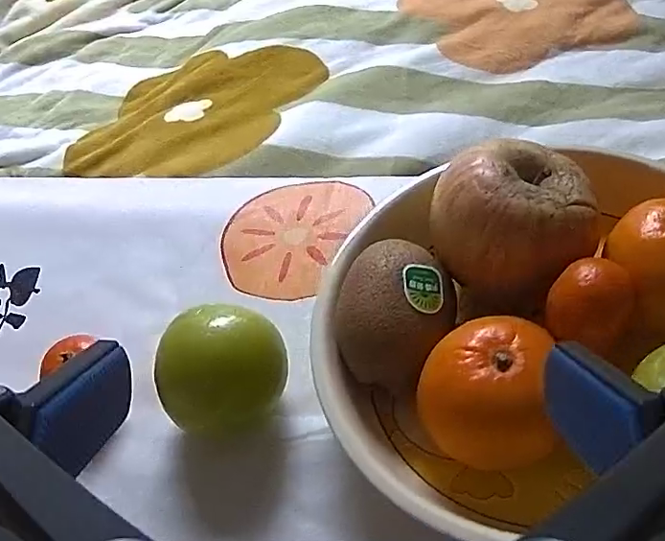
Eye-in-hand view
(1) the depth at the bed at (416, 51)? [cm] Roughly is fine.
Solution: It's roughly 76 centimeters from the lens.
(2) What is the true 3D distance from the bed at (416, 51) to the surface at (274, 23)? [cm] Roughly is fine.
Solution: approx 20 centimeters
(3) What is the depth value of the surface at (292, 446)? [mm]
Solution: I'd estimate 289 millimeters.
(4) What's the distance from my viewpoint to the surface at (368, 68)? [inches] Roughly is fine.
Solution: Roughly 29 inches.
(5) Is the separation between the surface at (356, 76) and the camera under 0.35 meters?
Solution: No
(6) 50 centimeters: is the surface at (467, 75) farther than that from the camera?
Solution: Yes
